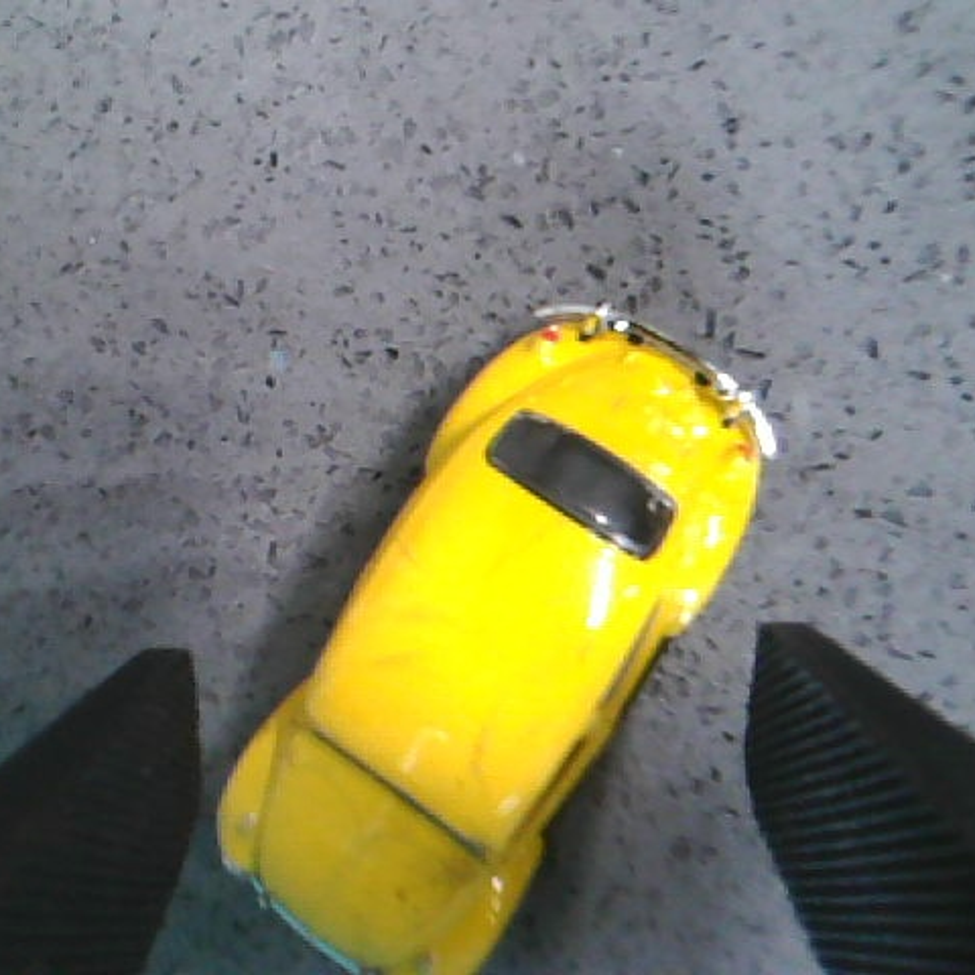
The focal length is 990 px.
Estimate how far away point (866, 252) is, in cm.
15.3
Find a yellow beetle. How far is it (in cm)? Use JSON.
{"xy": [571, 527], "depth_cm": 13.0}
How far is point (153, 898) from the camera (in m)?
0.095
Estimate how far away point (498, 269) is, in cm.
16.4
